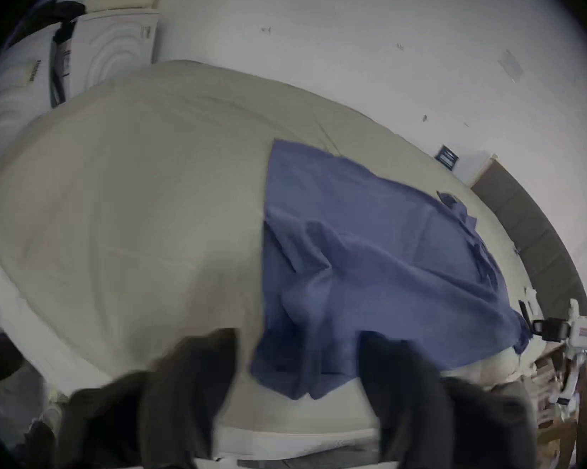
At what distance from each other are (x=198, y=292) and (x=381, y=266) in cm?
17.5

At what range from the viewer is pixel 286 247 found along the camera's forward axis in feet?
0.586

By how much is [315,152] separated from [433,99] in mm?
1121

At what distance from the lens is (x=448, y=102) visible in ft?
2.577

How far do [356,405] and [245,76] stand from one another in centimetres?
99.5

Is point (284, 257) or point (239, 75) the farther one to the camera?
point (239, 75)

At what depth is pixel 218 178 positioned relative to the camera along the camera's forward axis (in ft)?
0.685

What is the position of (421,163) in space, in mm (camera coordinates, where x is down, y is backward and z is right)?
(-290, -663, 503)

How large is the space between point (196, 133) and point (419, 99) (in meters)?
1.204

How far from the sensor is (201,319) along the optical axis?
0.124 m

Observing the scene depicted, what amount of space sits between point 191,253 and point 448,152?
151.7 centimetres

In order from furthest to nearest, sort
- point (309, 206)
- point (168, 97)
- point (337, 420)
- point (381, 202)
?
point (168, 97) > point (381, 202) > point (309, 206) > point (337, 420)

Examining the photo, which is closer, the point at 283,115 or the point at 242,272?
the point at 242,272

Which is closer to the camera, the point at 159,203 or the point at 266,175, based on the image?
the point at 159,203

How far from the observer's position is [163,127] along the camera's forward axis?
9.42 inches

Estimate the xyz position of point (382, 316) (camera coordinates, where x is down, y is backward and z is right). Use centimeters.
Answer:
(7.2, -15.5, 7.8)

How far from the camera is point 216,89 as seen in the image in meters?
0.408

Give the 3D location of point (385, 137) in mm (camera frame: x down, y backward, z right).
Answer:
(-385, -681, 357)

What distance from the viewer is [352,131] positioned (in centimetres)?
51.1

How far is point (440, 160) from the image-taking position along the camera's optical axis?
1.057m

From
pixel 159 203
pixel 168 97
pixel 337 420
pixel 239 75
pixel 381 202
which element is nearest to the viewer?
pixel 337 420

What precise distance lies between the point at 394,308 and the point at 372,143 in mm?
497

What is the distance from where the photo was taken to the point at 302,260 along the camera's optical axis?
168 millimetres
